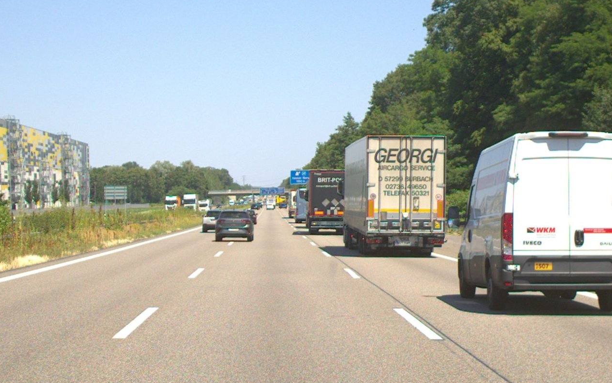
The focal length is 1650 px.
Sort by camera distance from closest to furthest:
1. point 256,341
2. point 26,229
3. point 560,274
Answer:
point 256,341 < point 560,274 < point 26,229

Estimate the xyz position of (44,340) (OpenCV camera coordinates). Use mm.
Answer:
(-3063, 1729, 19284)

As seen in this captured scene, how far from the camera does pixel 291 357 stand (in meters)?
17.4

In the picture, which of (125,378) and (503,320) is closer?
(125,378)

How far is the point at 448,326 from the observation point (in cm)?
2199

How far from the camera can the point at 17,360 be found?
666 inches

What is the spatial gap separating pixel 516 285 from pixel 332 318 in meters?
2.70

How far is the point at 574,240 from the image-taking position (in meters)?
22.7

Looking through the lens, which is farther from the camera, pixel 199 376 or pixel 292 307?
pixel 292 307

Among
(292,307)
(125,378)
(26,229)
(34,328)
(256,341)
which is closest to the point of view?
(125,378)

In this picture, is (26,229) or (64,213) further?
(64,213)

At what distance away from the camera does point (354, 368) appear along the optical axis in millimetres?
16112

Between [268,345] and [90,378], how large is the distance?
13.3ft

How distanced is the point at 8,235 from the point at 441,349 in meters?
32.2

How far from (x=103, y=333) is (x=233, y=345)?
2276 millimetres

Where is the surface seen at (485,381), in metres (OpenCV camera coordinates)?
(1.66, 1.73, 15.18)

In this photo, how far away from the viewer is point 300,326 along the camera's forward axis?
71.4 ft

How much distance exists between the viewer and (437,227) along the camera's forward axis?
53.0 m

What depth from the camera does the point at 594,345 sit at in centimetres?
1904

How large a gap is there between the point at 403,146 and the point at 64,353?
35860mm

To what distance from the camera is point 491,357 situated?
1750cm

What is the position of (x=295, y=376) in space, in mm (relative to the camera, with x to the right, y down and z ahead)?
(-97, 1720, 15488)

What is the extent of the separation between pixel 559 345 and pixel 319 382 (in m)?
5.06
